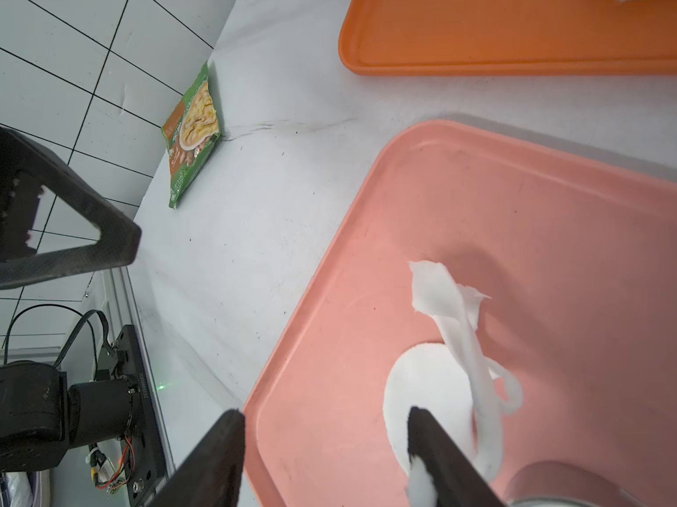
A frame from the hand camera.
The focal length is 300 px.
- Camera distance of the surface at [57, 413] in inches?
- 10.7 inches
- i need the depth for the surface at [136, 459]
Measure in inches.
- 12.9 inches
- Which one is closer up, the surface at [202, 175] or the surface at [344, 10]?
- the surface at [344, 10]
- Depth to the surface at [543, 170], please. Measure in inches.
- 6.2 inches
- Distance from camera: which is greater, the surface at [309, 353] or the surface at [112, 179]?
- the surface at [112, 179]
